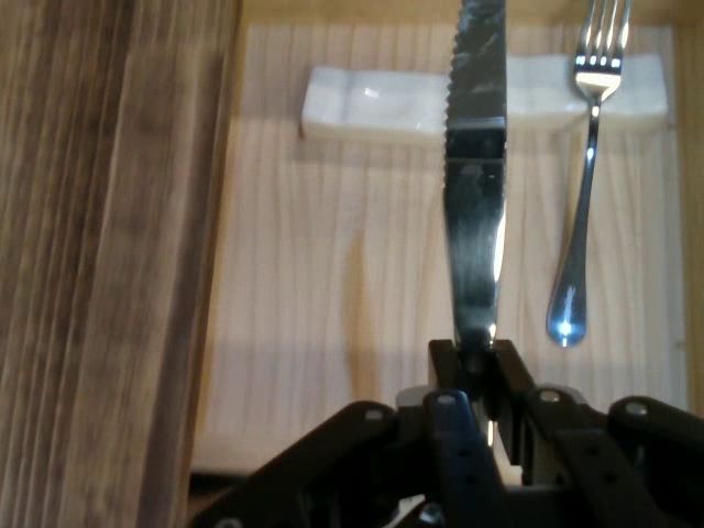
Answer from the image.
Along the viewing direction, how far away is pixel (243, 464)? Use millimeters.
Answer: About 368 mm.
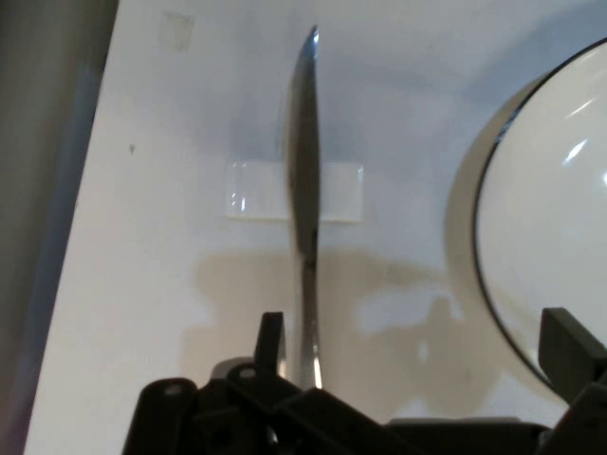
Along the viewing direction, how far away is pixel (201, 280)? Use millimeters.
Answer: About 307 mm.
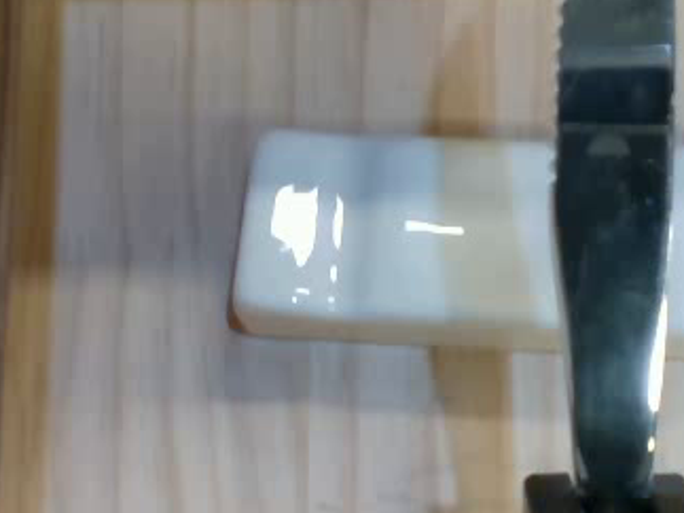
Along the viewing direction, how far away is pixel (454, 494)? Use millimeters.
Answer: About 261 mm.
